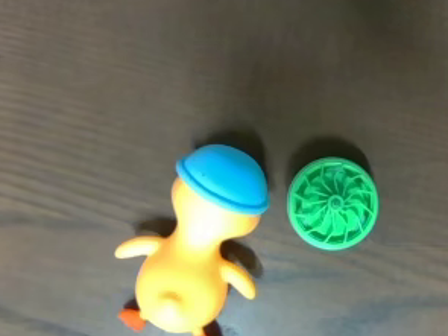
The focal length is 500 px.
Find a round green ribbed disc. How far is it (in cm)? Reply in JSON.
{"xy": [333, 199], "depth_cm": 27.5}
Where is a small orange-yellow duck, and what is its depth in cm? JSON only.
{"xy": [219, 193], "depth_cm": 25.1}
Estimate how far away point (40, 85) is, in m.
0.295
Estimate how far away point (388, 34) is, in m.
0.303
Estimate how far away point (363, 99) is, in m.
0.303
